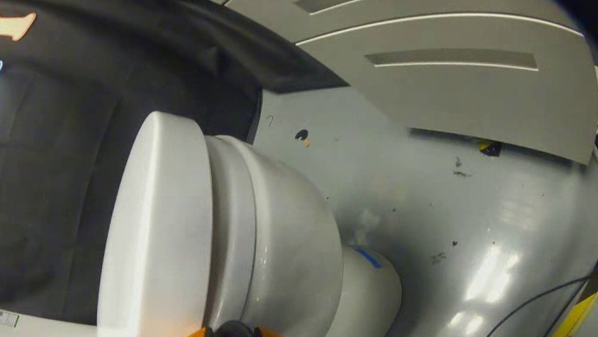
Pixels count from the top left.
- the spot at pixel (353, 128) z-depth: 65 cm
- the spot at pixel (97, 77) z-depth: 76 cm
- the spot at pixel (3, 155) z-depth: 56 cm
